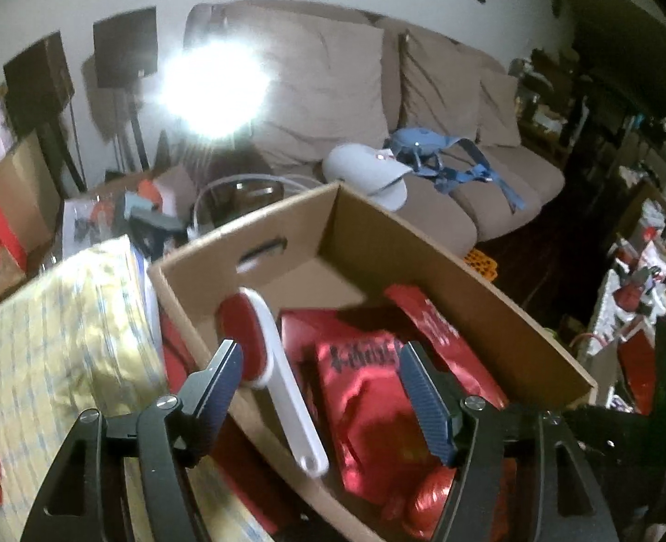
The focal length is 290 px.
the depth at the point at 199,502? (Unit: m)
Looks like 0.125 meters.
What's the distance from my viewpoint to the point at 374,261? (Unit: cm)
About 34.8 centimeters.
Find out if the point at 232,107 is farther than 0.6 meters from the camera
No.
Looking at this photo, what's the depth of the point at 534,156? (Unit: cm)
132.8 centimeters from the camera.
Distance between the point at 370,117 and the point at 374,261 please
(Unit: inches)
Estimated: 27.1 inches.
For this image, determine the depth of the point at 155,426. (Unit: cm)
5.8 centimeters from the camera.
